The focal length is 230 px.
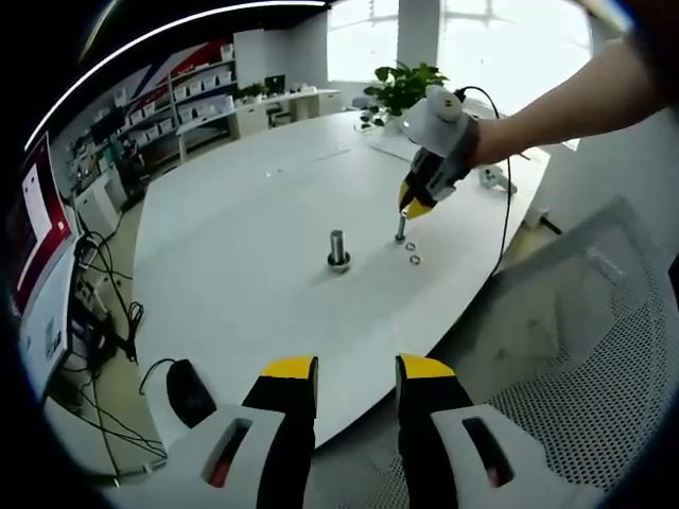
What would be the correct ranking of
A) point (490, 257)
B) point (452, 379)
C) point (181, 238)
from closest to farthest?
point (452, 379)
point (490, 257)
point (181, 238)

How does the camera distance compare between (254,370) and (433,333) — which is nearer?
(254,370)

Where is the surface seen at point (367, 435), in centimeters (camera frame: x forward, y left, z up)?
(19.4, -1.6, -19.9)

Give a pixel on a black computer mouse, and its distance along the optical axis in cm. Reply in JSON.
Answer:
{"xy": [191, 392], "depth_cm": 19.2}

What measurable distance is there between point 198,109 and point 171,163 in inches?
52.37

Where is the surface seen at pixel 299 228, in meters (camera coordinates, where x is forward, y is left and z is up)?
(0.424, 0.104, 0.057)

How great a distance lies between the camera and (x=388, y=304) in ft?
1.016

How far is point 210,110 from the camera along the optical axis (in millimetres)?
2182

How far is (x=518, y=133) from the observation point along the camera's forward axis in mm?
183

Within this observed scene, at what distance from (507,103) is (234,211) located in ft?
8.881

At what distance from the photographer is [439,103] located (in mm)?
172

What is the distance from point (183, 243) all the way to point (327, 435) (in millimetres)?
475

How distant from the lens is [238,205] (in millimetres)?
490

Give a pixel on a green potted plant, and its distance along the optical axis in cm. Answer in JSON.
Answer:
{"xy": [403, 87], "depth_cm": 76.9}

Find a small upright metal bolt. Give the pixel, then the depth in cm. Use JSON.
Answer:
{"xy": [401, 228], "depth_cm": 38.5}

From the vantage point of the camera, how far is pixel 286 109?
3640 mm

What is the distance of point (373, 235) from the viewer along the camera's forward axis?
0.407 m

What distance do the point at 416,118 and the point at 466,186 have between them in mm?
437

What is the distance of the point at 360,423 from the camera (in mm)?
206

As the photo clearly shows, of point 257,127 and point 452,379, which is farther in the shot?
point 257,127

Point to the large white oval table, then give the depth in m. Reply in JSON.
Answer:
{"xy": [233, 265], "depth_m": 0.358}
